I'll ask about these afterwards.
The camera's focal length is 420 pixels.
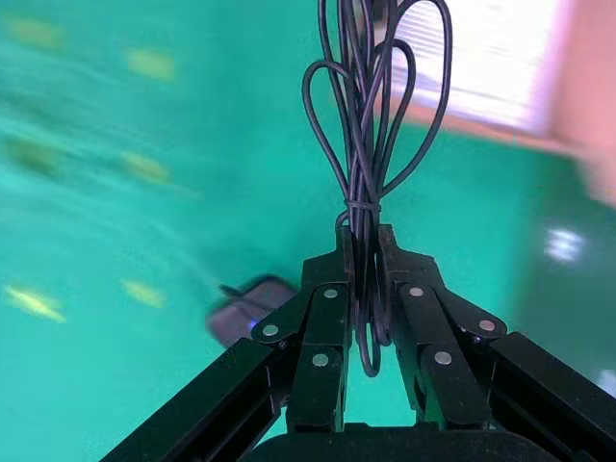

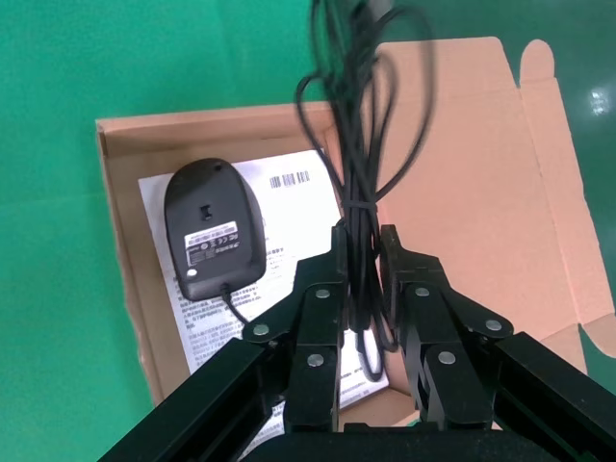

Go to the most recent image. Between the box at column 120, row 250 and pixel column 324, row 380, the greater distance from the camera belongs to the box at column 120, row 250.
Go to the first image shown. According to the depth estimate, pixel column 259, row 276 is 287 mm from the camera.
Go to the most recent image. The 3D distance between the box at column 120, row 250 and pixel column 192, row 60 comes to 157 mm.
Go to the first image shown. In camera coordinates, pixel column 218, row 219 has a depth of 267 mm.
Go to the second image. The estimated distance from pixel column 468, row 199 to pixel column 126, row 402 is 287 mm.
